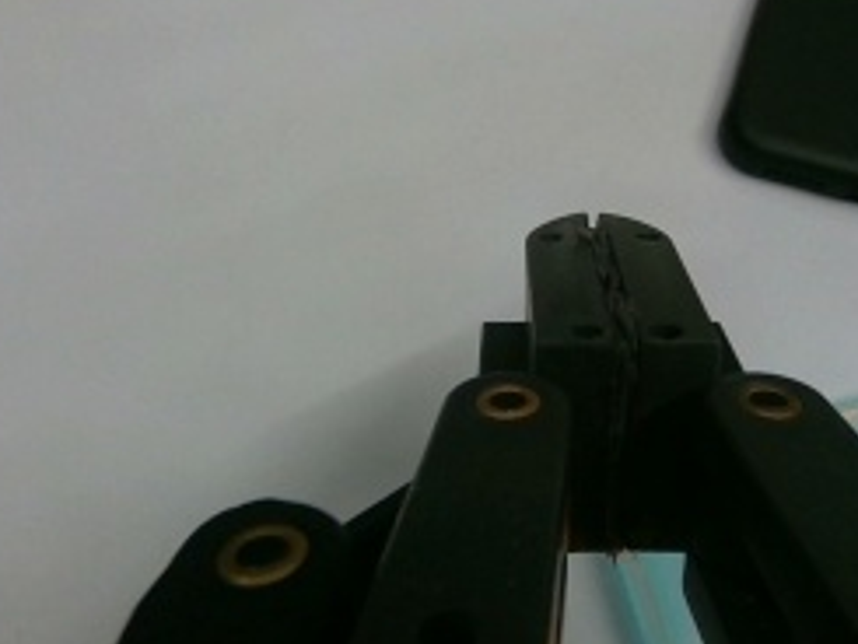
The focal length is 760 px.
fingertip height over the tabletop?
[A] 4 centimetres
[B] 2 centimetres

A

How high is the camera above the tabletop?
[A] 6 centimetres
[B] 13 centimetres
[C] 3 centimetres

B

